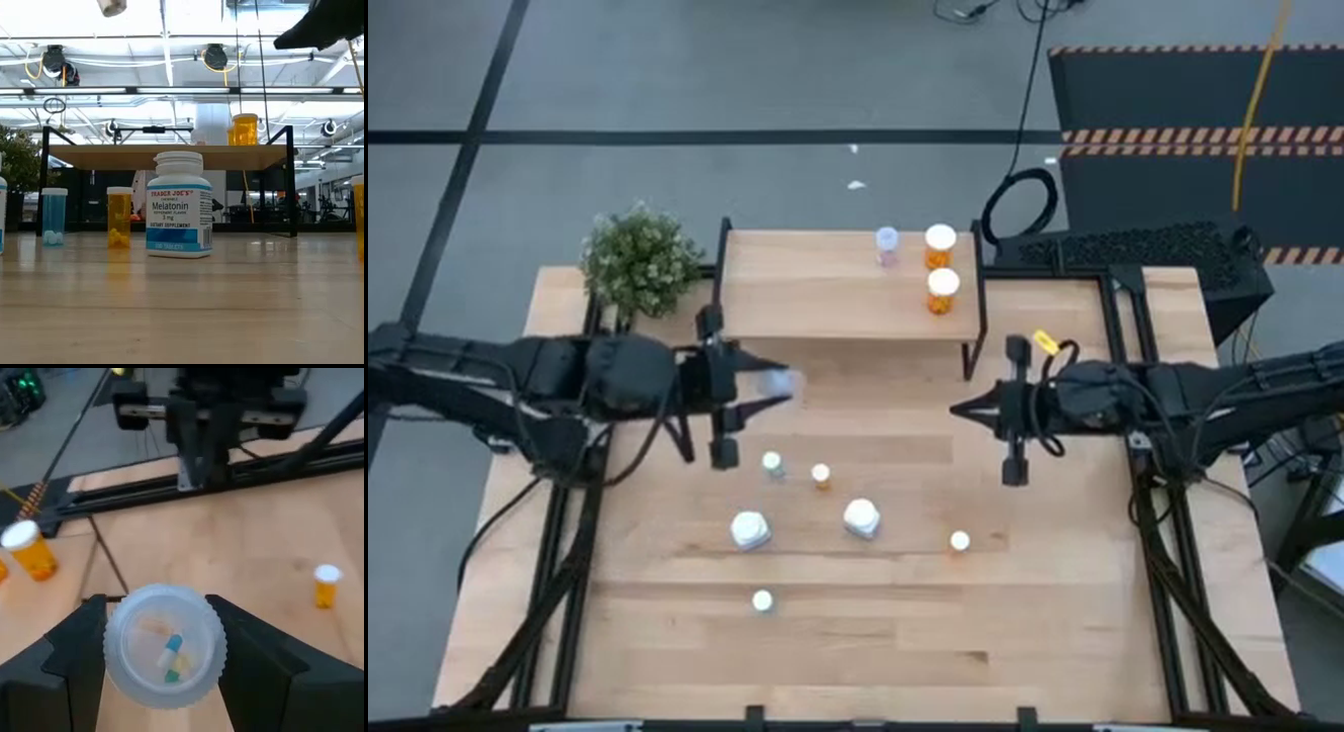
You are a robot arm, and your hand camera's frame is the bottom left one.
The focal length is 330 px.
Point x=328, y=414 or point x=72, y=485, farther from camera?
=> point x=328, y=414
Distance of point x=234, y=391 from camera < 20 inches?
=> yes
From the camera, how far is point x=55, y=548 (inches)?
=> approximately 17 inches
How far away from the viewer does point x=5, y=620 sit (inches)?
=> approximately 14 inches
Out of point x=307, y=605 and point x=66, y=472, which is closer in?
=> point x=307, y=605
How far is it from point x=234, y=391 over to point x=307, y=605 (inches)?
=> approximately 11 inches
